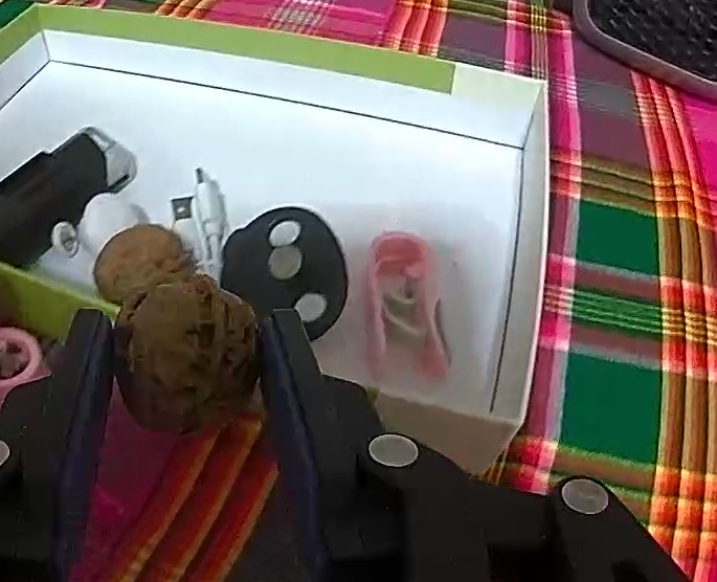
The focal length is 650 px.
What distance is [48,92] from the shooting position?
0.892ft

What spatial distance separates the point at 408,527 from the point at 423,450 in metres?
0.016

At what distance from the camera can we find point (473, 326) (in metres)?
0.213

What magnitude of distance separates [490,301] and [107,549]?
0.143 meters

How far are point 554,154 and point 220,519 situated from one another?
0.202 metres

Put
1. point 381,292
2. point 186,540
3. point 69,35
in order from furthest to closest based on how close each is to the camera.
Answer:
point 69,35, point 381,292, point 186,540

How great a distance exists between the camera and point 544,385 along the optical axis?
0.202 meters

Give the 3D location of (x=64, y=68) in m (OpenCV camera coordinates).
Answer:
(-0.146, -0.111, 0.285)

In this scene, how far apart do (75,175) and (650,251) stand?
8.85 inches

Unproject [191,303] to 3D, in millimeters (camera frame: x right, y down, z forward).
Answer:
(-31, 2, 117)

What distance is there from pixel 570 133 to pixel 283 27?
6.37 inches

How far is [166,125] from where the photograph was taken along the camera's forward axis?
0.860 ft

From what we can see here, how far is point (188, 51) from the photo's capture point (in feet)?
0.873

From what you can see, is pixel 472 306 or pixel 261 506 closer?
pixel 261 506

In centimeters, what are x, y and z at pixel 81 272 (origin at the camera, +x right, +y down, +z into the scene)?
(-9.6, -0.5, 21.0)

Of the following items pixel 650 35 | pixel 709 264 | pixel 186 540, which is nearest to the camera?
pixel 186 540

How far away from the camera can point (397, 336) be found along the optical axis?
0.632ft

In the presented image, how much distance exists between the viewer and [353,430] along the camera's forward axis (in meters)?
0.094

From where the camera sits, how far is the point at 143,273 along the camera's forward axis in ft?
0.608

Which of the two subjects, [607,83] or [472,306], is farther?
[607,83]

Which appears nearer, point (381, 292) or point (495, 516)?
point (495, 516)

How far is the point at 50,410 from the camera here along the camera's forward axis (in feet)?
0.283

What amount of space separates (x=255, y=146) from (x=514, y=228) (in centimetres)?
11.1
